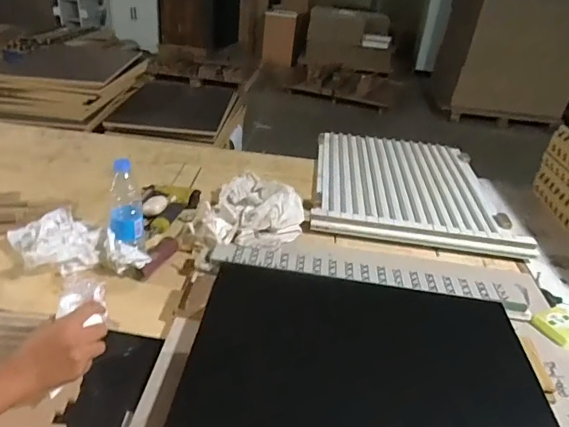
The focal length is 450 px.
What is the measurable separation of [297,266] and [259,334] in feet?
0.493

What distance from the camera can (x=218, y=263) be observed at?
0.853 meters

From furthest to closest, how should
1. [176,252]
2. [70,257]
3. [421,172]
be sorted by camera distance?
[421,172], [176,252], [70,257]

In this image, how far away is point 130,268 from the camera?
848mm

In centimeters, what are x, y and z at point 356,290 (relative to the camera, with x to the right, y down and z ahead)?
(12.4, 13.5, 80.2)

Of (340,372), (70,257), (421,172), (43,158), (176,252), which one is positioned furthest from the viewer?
(421,172)

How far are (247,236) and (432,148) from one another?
814mm

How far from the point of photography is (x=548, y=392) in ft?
2.259

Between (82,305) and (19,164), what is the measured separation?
76.7 centimetres

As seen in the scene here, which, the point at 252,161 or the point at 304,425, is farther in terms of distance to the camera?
the point at 252,161

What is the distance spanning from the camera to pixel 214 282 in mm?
789

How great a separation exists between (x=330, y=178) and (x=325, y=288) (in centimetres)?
53.8

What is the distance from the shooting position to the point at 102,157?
4.217 ft

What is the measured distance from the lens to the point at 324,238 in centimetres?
106.4

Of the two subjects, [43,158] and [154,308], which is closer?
[154,308]

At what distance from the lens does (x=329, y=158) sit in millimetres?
1394

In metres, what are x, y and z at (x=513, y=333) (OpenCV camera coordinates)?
(0.384, 0.202, 0.789)

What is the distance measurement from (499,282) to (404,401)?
1.144ft

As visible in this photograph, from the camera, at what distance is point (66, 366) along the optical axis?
1.824ft

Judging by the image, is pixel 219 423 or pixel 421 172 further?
pixel 421 172

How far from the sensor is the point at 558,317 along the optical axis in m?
0.852

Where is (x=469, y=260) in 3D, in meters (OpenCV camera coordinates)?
(0.414, 0.106, 1.045)

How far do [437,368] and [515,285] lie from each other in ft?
1.057
